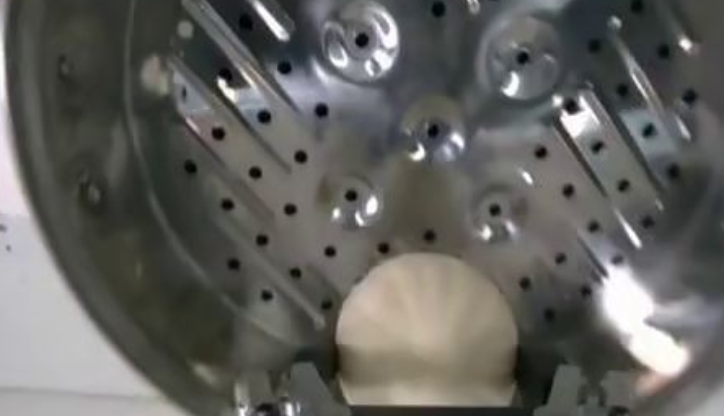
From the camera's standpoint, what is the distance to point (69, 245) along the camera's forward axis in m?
0.242

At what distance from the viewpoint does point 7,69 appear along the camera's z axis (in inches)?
7.42

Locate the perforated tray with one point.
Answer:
(428,123)

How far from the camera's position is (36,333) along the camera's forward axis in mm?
483

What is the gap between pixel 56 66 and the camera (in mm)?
201

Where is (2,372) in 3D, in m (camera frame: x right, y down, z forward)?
(-0.329, 0.151, 0.504)

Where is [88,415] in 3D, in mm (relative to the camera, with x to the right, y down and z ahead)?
(-257, 196, 512)

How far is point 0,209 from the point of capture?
42.9 cm

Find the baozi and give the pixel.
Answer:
(426, 327)

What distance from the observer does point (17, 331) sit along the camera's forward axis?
48.4 centimetres

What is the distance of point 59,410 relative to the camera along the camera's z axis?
511 millimetres

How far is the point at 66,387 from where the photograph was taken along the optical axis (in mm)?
506
